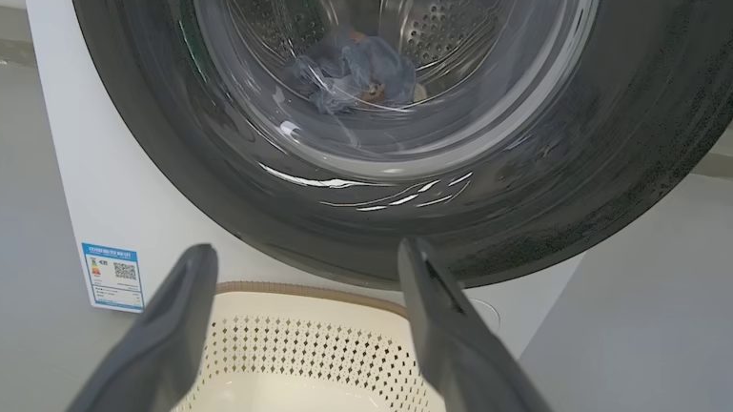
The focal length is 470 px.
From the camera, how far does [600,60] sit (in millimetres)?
343

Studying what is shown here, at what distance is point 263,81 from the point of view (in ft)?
1.38

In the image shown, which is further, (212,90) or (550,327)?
(550,327)

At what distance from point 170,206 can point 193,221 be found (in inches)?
1.18

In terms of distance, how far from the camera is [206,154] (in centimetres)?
40.9

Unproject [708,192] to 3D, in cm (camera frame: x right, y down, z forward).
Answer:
(87.0, -3.7, 124.1)

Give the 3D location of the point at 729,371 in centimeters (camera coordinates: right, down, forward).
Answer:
(54.5, 24.8, 74.7)

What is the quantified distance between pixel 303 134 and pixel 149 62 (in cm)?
15.0

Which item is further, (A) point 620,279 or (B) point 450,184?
(A) point 620,279

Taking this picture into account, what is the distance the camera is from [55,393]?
1.645ft

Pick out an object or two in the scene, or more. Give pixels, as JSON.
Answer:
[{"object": "clothes", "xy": [351, 73]}]

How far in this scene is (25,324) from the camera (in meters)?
0.55

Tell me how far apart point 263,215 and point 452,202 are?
179 millimetres

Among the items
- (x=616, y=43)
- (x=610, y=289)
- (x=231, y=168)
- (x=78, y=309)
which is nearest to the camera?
(x=616, y=43)

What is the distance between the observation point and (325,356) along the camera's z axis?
1.898 ft

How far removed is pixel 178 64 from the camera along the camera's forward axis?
1.235 feet

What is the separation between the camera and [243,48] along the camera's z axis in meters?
0.41

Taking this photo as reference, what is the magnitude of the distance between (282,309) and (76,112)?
30.6 centimetres
